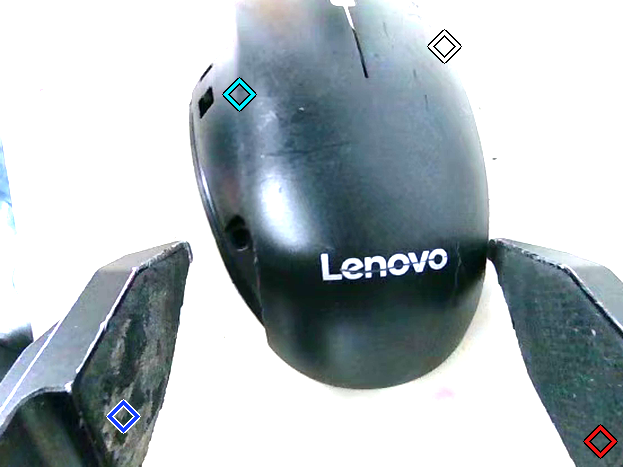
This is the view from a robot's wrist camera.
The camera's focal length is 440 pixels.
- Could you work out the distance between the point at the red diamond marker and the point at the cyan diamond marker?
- 3.9 inches
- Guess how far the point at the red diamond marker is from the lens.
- 2.6 inches
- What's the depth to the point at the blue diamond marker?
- 2.5 inches
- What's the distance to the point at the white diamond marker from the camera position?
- 4.6 inches
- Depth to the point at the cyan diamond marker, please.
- 4.3 inches
